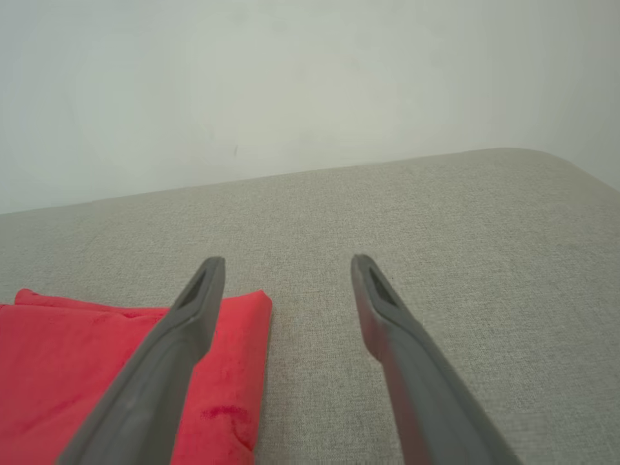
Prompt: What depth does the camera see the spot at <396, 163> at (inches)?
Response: Close to 17.4 in.

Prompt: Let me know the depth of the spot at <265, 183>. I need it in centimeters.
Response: Close to 43.0 cm.

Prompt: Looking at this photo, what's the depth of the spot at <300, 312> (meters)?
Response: That's 0.229 m.

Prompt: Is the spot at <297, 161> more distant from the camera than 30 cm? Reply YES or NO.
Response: YES

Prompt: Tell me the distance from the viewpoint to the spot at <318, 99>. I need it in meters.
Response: Roughly 0.541 m.

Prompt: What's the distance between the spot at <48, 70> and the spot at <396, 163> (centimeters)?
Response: About 58.0 cm apart.

